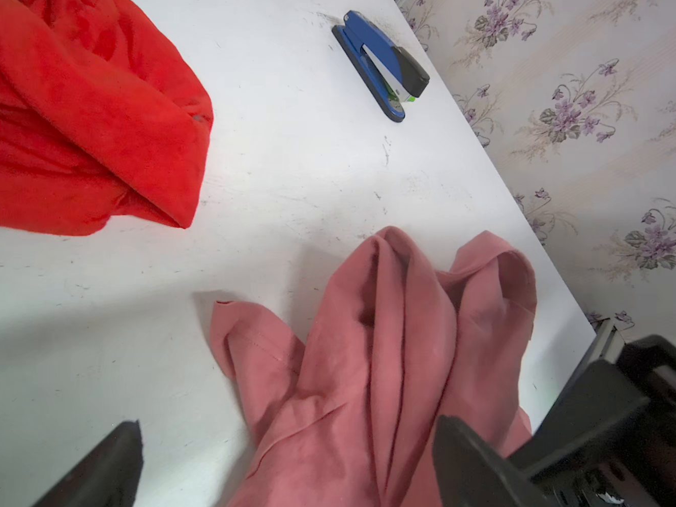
Report the depth value at pixel (371, 291).
[A] 1.061 m
[B] 0.488 m
[C] 0.103 m
[D] 0.224 m
Answer:
D
Report the depth value at pixel (423, 134).
[A] 0.520 m
[B] 0.321 m
Answer:
A
Report the depth value at the blue stapler seen at (384, 65).
[A] 0.469 m
[B] 0.163 m
[C] 0.276 m
[D] 0.096 m
Answer:
A
Report the depth value at the pink cloth seen at (381, 364).
[A] 0.203 m
[B] 0.312 m
Answer:
A
Report the depth value at pixel (453, 73).
[A] 2.029 m
[B] 1.223 m
[C] 0.444 m
[D] 0.737 m
Answer:
D
Report the depth value at pixel (88, 496).
[A] 0.065 m
[B] 0.097 m
Answer:
A
Tell me the distance between the blue stapler seen at (384, 65) and the pink cloth seen at (381, 364).
[A] 0.833 m
[B] 0.400 m
[C] 0.278 m
[D] 0.577 m
Answer:
B
Is it more than 0.79 m from the camera to pixel (390, 218)?
[A] No
[B] Yes
Answer:
A
